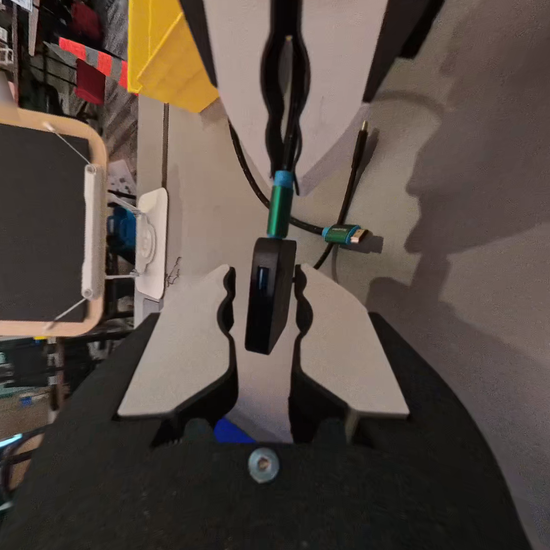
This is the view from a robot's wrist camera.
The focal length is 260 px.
Q: What's the camera depth reading for the black switch @ (270,294)?
A: 0.125 m
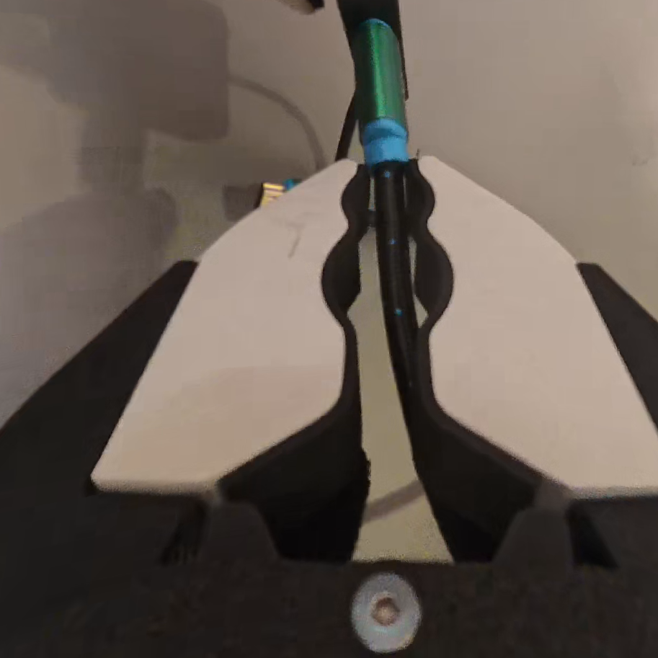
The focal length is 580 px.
Q: What's the camera depth reading for the green plug @ (378,73)?
A: 0.117 m
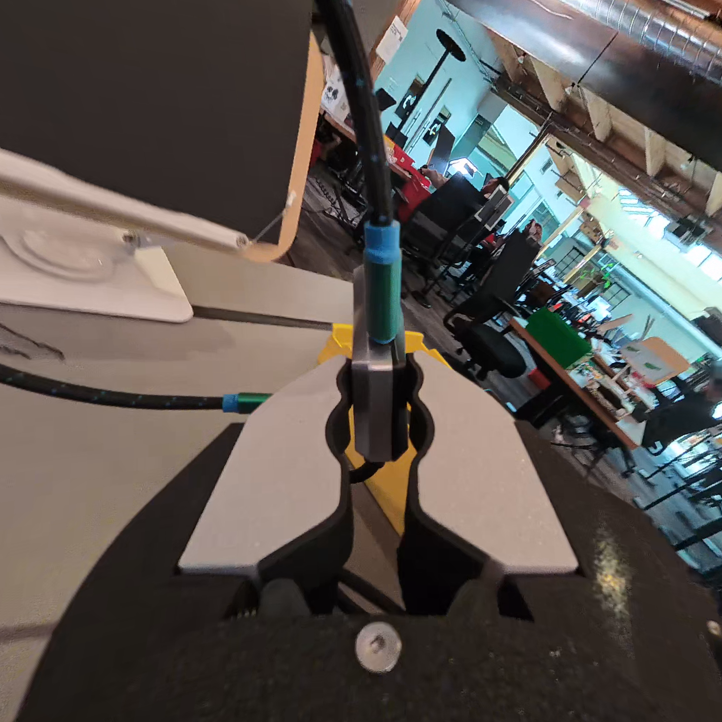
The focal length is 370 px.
Q: What's the camera depth reading for the grey HDMI plug @ (374,404)?
A: 0.115 m
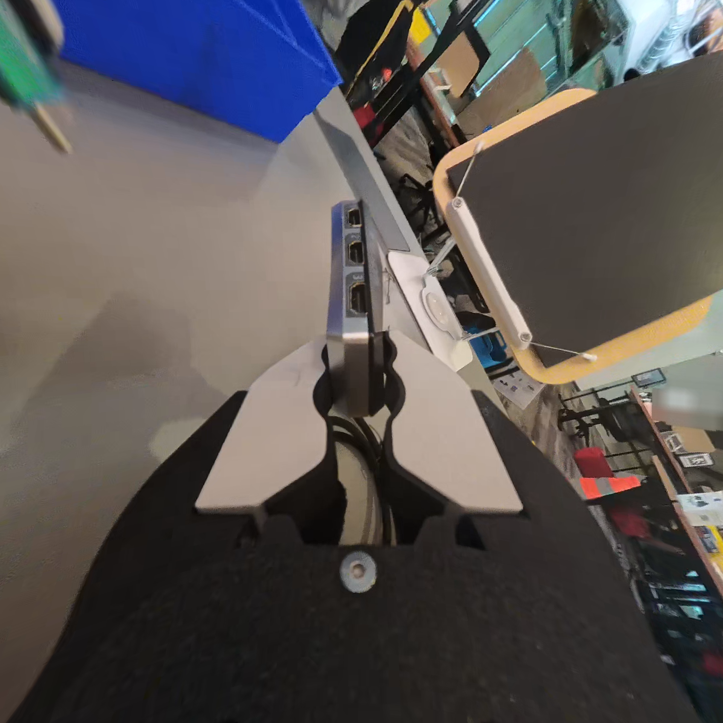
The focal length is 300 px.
Q: What's the camera depth reading for the switch @ (347,297)?
A: 0.101 m
